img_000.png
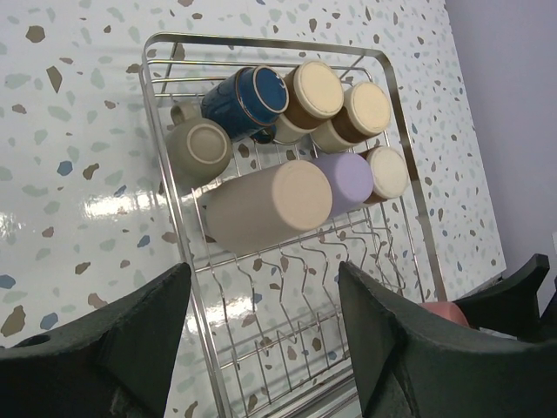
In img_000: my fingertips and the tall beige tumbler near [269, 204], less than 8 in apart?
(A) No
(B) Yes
B
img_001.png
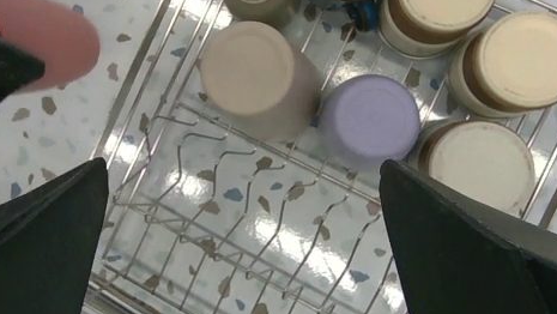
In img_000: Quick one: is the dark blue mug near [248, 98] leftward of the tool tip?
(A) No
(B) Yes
B
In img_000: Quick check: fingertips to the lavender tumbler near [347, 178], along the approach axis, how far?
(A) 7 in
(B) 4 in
A
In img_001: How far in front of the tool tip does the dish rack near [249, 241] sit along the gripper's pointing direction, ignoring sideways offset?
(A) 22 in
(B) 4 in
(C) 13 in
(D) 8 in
B
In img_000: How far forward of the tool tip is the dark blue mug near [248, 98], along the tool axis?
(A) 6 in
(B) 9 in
B
